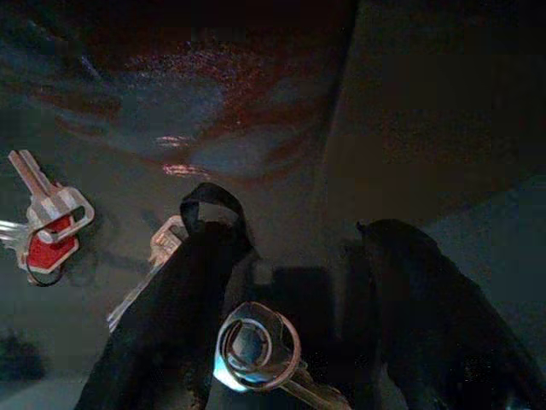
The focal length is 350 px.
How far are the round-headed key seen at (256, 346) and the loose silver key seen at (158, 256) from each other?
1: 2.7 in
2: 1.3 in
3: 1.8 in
3
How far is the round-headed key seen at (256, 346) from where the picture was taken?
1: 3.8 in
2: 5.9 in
1
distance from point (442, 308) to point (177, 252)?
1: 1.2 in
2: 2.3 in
2
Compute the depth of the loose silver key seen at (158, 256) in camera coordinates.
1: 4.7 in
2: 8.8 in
1
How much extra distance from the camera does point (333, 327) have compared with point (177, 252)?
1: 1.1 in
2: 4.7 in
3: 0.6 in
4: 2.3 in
1
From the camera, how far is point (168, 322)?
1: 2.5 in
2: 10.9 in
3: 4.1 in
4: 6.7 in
1
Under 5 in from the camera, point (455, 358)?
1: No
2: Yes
2
